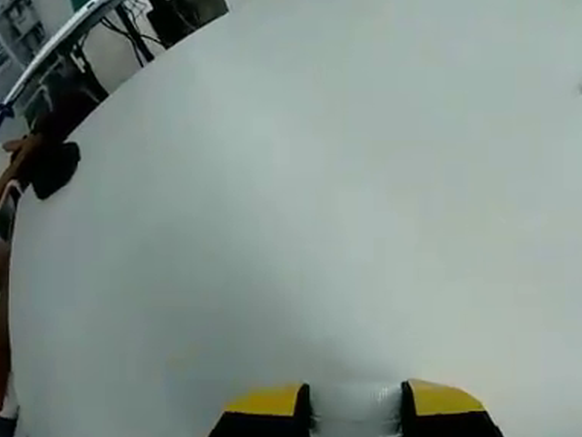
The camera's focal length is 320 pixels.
point <101, 340> camera distance: 19.1 cm
sensor-to-point <345, 290> distance: 15.4 cm
distance from point <99, 127> to point <90, 251>: 20.9 cm
